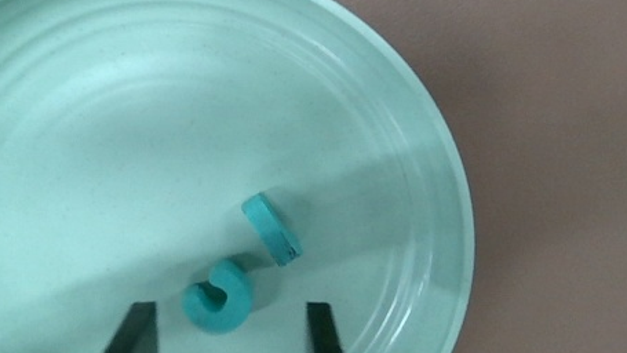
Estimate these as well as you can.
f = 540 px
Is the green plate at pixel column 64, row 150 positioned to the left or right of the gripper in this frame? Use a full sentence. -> To grasp the green plate at pixel column 64, row 150, the jaws have to slide left.
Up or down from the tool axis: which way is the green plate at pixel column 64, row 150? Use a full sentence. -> In the end effector's frame, the vertical direction toward the green plate at pixel column 64, row 150 is up.
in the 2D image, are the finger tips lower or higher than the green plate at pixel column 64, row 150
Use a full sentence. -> In the 2D image, the finger tips appear lower than the green plate at pixel column 64, row 150.
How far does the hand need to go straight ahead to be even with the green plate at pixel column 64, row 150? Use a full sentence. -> Measured along the approach axis, the fingertips are short of the green plate at pixel column 64, row 150 by 2 cm.
